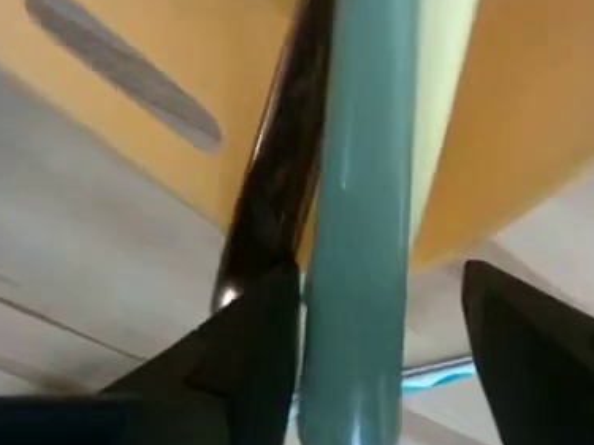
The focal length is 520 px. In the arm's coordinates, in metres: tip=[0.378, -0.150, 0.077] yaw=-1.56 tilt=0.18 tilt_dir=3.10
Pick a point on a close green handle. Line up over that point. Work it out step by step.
Close green handle: pixel (354, 205)
Where the gripper would land: (392, 287)
Error right in the image ~ -0.009 m
Error up in the image ~ 0.027 m
Image right, in the arm's axes = (cos(yaw), sin(yaw)) = (cos(-1.56), sin(-1.56)) = (0.011, -1.000)
Image up, in the arm's axes = (-sin(yaw), cos(yaw)) = (1.000, 0.011)
Move = error right * image right + error up * image up = -0.009 * (0.011, -1.000) + 0.027 * (1.000, 0.011) = (0.027, 0.009) m
Target = tip + move = (0.378, -0.150) + (0.027, 0.009) = (0.405, -0.141) m
Distance to move = sqrt(0.027**2 + 0.009**2) = 0.028 m
Lined up before the move (within 0.02 m)? 0.028 >= 0.02, so no
